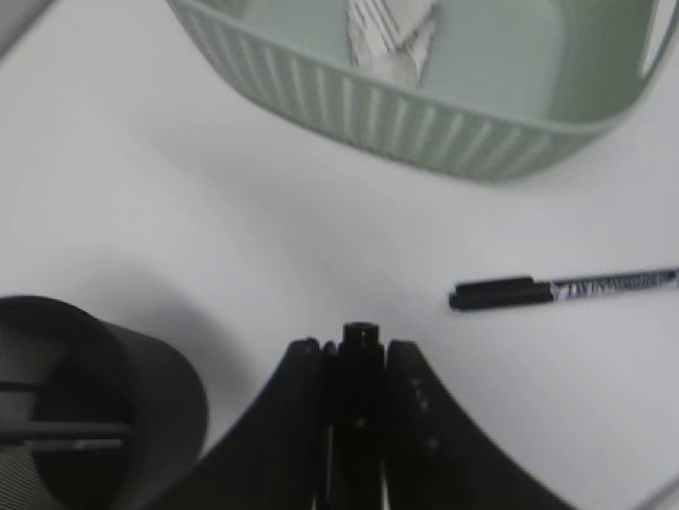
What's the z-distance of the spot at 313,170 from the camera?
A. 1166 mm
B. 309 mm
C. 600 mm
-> B
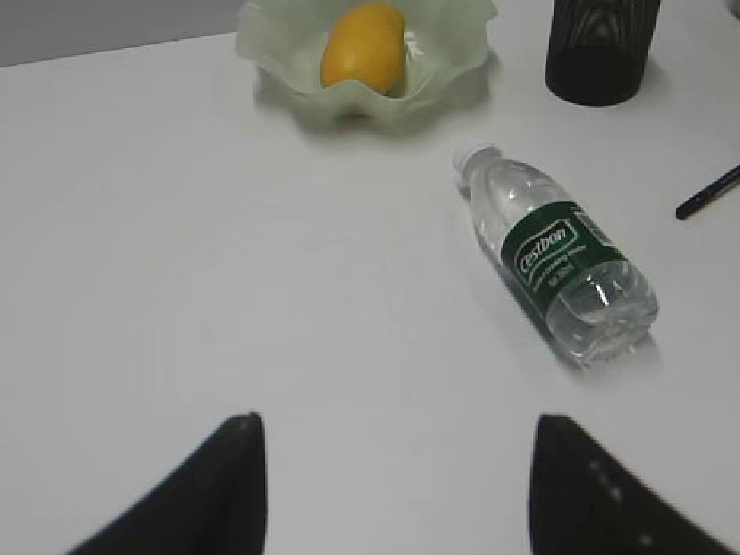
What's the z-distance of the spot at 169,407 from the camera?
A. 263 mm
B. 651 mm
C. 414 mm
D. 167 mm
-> C
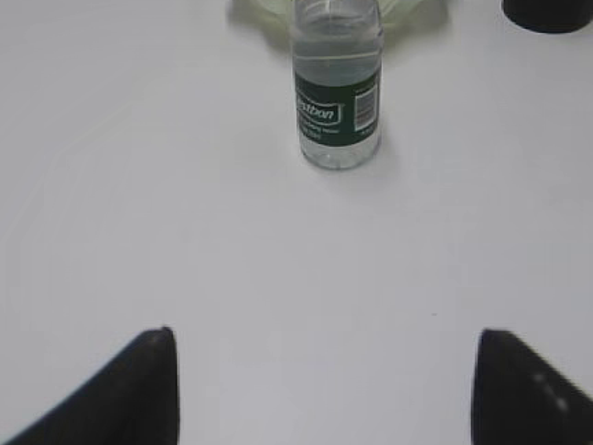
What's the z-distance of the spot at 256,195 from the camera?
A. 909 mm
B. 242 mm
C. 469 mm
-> C
